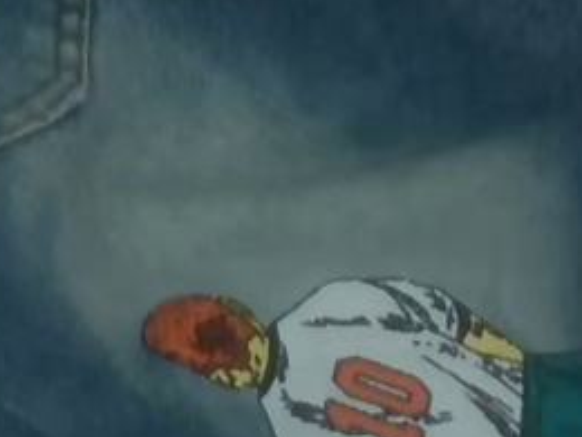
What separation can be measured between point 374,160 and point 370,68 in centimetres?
2.3

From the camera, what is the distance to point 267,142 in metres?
0.31

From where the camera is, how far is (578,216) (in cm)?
31.6

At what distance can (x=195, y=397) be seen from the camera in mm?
290

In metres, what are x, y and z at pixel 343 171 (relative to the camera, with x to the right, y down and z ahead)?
(0.012, -0.011, 0.314)

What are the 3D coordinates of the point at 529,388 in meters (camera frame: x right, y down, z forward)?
(0.052, 0.038, 0.302)

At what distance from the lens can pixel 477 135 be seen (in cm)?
32.1

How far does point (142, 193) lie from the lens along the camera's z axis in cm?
30.5

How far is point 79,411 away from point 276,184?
0.07 meters

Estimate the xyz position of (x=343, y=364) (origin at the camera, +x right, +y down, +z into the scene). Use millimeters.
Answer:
(12, 32, 298)

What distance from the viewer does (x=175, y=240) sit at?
0.990 feet

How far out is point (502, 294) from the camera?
30.8cm

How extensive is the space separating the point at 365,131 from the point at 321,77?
0.02 meters

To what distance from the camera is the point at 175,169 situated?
308 millimetres

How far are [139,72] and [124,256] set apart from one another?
0.147ft

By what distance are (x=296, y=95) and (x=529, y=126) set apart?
0.05 m

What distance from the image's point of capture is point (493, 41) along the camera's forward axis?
329 millimetres
